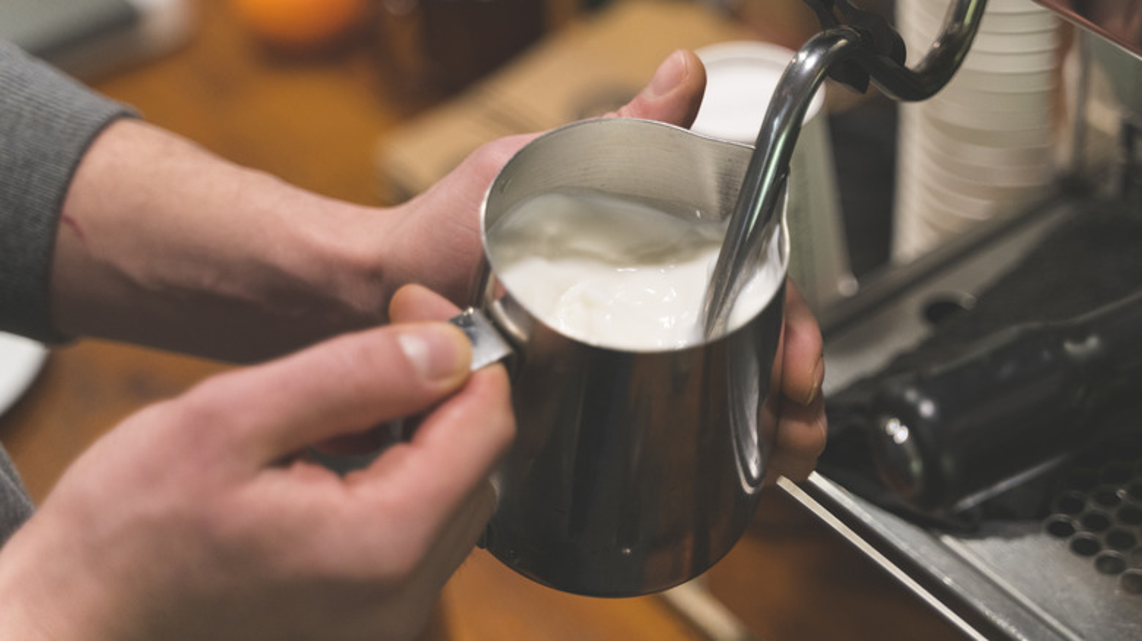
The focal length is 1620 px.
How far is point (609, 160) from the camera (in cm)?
45.9
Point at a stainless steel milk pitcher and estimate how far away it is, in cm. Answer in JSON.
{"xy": [630, 413], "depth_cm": 40.1}
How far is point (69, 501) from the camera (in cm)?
40.8
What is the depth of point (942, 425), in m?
0.505
